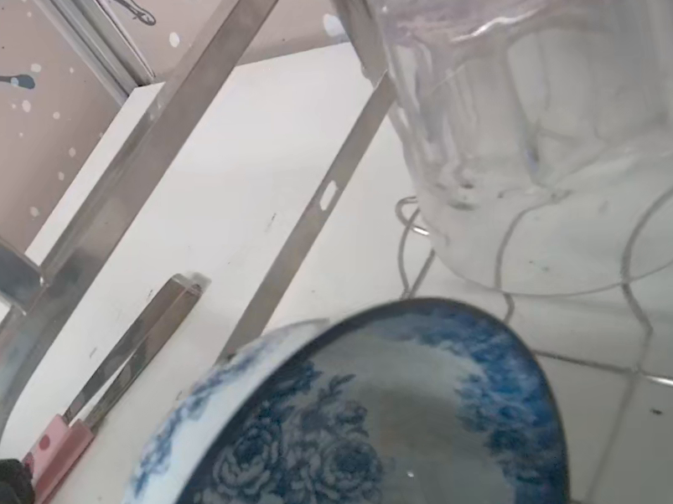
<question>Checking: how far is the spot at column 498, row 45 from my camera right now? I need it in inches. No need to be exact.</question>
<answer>6 inches.</answer>
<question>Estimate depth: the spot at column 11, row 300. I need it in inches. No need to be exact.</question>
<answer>5 inches.</answer>
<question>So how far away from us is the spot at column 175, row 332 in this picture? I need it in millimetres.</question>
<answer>338 millimetres.</answer>
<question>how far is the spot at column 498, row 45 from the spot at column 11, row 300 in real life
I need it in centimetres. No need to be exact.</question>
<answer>13 centimetres.</answer>
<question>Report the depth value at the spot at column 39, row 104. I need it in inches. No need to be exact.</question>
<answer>22 inches.</answer>
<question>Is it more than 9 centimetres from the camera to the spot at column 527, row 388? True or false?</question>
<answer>True.</answer>
